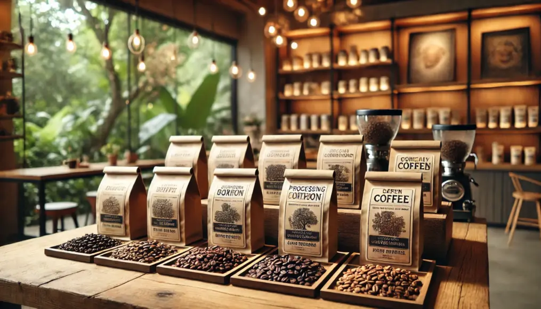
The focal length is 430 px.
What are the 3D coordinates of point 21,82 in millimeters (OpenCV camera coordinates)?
(-2577, -748, 4410)

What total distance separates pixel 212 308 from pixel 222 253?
0.25 meters

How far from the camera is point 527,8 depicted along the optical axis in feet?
16.2

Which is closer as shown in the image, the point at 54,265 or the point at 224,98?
the point at 54,265

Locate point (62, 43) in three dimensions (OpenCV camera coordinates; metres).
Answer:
(-2.51, -1.34, 5.14)

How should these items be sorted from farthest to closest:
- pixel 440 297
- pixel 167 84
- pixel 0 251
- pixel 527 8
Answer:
pixel 167 84 > pixel 527 8 > pixel 0 251 > pixel 440 297

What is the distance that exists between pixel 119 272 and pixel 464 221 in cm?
125

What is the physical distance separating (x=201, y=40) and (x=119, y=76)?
1314mm

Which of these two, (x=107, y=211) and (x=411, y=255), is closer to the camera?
(x=411, y=255)

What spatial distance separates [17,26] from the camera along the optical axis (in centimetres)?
435

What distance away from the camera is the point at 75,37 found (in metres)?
5.27

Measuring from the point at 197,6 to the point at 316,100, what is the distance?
7.21 ft

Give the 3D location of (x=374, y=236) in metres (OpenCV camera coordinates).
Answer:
(0.26, 0.20, 1.05)

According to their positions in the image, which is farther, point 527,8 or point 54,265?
point 527,8

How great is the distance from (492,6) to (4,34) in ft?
17.0

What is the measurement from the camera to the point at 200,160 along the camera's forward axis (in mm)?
1525

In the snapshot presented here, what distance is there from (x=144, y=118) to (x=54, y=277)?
5.00m

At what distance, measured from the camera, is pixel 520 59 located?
5105 mm

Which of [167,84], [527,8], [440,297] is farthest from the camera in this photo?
[167,84]

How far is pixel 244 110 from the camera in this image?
6.88m

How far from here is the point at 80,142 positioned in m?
5.63

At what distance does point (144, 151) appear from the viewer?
18.4 feet

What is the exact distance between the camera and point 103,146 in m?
5.77
